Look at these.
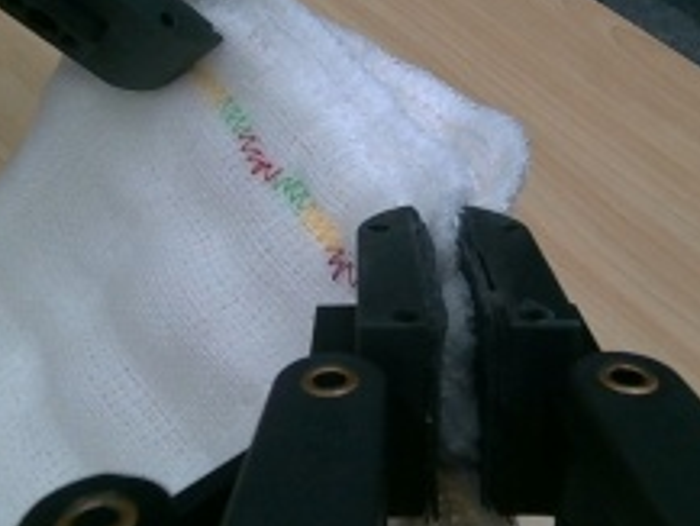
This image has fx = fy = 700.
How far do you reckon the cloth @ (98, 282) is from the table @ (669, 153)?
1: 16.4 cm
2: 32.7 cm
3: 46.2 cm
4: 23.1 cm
4
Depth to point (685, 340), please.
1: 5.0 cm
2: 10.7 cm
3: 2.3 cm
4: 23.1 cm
4
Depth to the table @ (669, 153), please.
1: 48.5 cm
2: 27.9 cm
2
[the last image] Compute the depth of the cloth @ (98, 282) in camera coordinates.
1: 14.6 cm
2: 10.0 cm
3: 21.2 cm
1
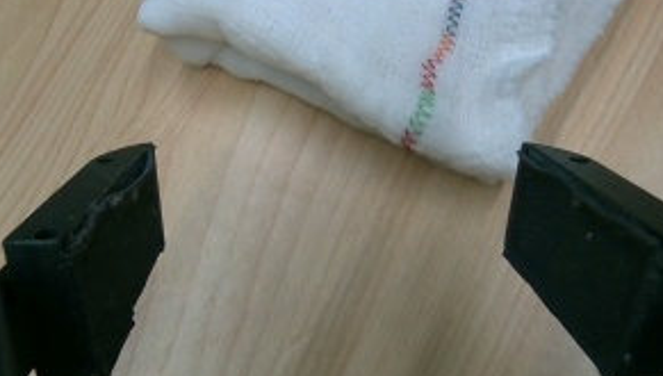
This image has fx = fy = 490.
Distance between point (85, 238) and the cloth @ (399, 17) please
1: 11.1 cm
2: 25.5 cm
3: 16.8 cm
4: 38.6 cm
1
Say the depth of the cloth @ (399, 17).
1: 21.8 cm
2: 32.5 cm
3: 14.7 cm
3
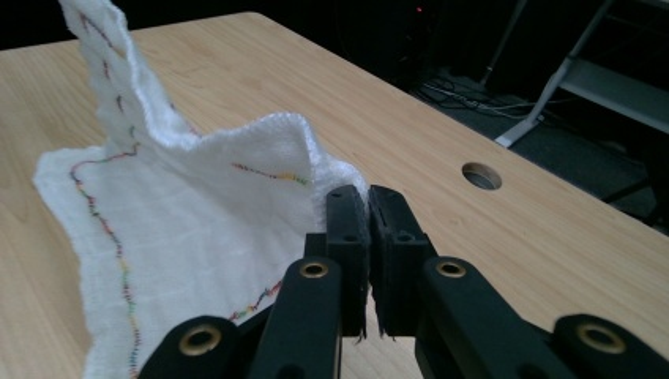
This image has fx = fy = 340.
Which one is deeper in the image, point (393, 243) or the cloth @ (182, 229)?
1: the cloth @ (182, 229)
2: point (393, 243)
1
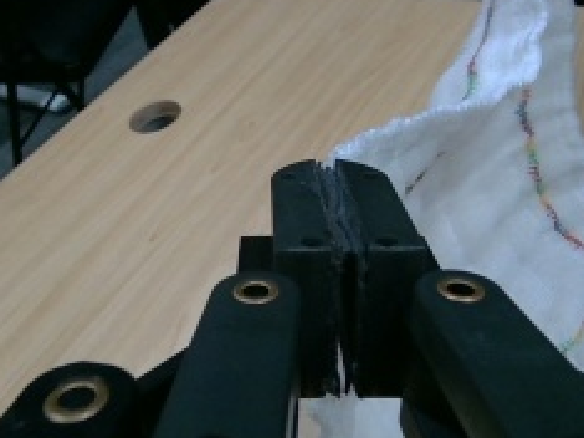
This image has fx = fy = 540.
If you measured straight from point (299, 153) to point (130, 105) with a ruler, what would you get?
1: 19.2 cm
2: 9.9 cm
1
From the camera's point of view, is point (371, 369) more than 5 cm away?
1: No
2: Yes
2
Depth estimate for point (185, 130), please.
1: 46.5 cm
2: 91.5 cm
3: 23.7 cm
1
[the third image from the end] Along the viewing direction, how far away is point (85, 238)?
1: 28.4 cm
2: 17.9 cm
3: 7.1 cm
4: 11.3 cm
3
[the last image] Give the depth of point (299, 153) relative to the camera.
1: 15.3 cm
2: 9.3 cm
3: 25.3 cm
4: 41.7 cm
4
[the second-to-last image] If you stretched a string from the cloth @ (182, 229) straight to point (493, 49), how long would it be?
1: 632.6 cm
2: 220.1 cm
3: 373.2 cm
2
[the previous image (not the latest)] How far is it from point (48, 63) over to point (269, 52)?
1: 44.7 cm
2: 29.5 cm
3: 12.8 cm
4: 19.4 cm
2
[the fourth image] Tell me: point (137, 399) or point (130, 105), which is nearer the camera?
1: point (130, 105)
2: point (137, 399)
2
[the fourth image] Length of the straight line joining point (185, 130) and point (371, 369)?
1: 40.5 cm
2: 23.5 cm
1
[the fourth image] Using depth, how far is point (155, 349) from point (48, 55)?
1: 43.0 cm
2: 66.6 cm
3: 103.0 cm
3
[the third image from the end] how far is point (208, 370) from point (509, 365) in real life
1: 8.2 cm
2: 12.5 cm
1
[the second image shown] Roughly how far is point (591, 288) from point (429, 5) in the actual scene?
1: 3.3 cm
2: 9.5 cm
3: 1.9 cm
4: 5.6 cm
2
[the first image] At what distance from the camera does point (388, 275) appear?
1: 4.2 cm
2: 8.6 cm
2
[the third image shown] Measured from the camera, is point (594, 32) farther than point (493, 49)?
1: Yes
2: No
2
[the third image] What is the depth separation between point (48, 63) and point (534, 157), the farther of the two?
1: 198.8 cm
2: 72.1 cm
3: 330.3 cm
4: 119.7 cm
4
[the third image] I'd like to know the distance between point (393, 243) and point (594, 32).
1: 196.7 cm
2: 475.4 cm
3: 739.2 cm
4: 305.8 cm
1
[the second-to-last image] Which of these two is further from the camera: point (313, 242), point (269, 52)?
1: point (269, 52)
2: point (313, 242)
1
